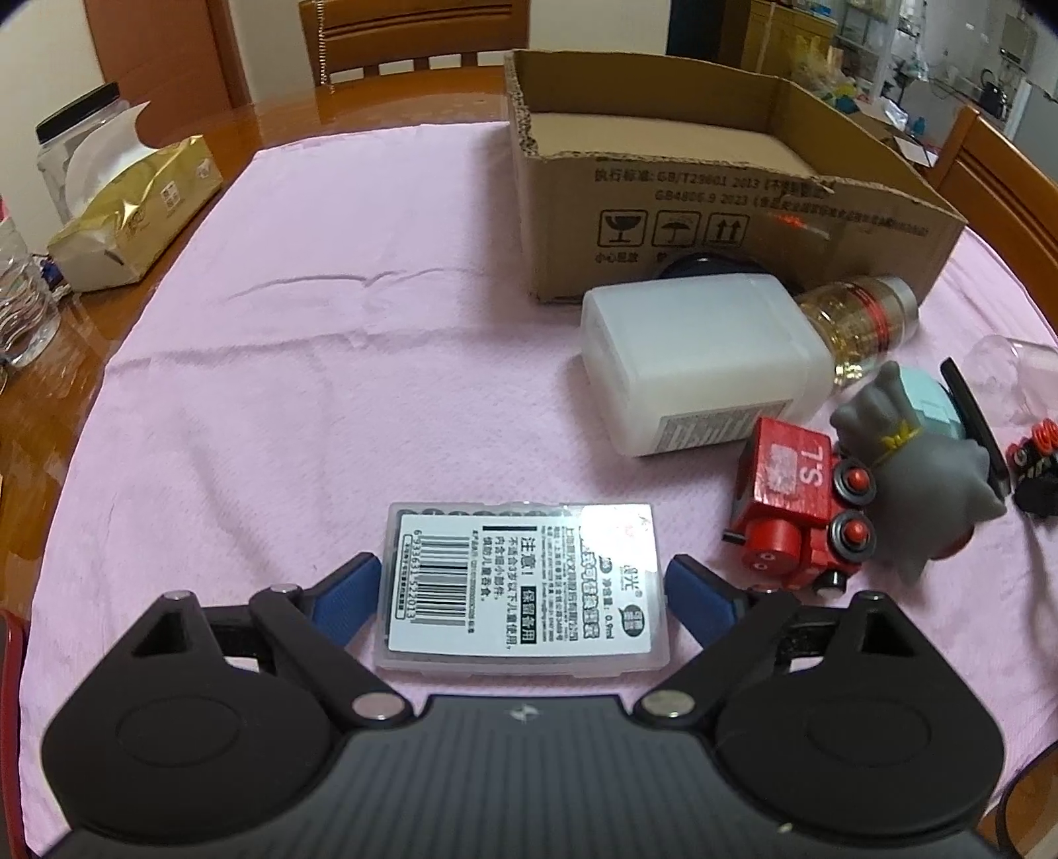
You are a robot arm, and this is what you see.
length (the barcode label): 8.4 cm
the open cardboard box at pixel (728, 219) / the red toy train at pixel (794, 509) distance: 12.8 cm
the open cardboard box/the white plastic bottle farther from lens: the open cardboard box
